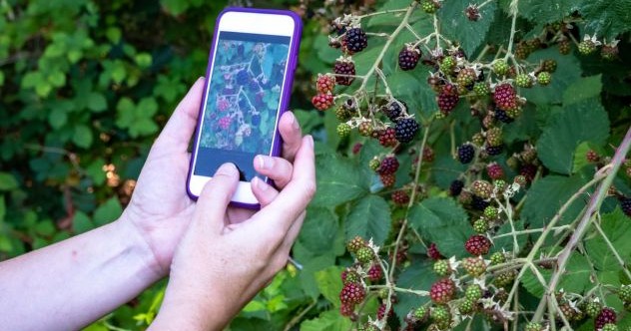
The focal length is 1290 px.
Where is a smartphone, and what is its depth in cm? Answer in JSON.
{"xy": [245, 96], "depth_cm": 89.3}
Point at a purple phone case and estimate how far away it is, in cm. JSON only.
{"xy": [286, 85], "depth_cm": 87.7}
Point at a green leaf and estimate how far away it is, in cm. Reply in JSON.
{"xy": [572, 134], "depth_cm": 90.2}
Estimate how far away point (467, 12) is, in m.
0.803
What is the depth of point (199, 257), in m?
0.794
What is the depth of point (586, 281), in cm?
76.6
